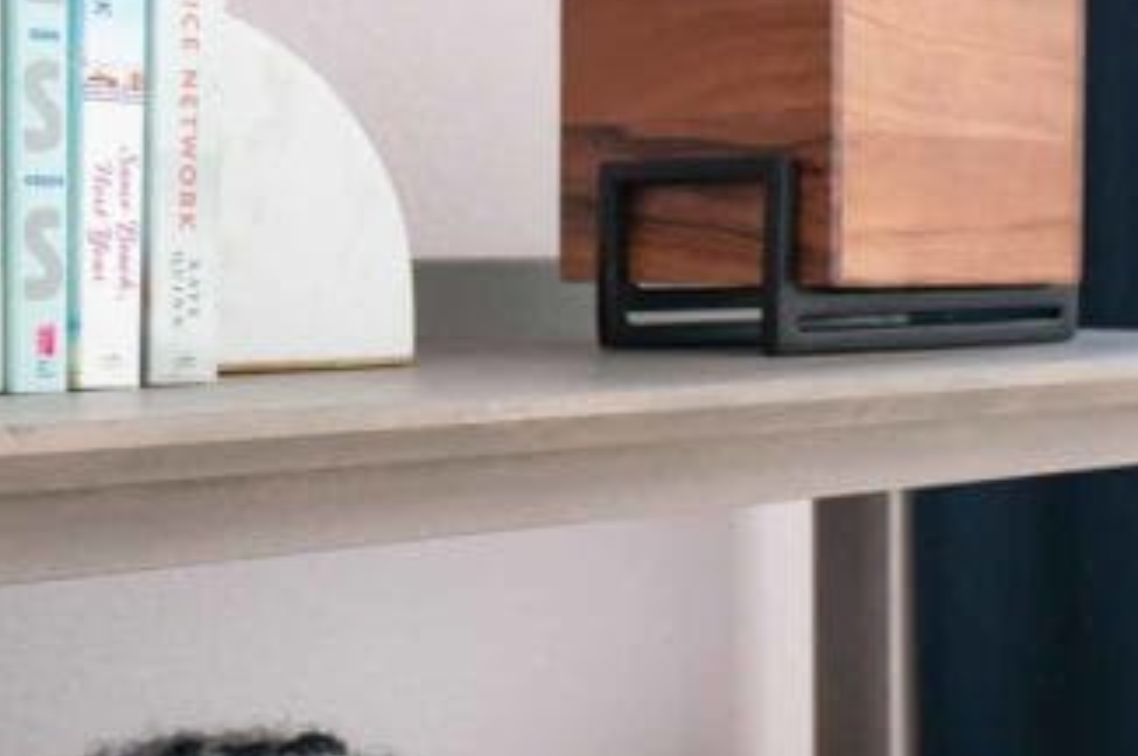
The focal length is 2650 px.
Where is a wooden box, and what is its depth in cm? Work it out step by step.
Position in the image: (849, 103)
Edge pixels: (569, 96), (1080, 138)
Apparent size = √((1080 - 569)² + (138 - 96)²) = 513 px
Actual size ≈ 15.5 cm
Depth = focal length · actual size / apparent size = 2650 · 15.5 / 513 = 80.1 cm
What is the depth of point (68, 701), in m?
0.919
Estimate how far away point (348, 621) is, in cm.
98.8
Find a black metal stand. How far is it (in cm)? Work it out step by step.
Position in the image: (779, 278)
Edge pixels: (597, 236), (1073, 337)
Apparent size = √((1073 - 597)² + (337 - 236)²) = 487 px
Actual size ≈ 14.8 cm
Depth = focal length · actual size / apparent size = 2650 · 14.8 / 487 = 80.5 cm
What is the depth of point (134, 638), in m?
0.934
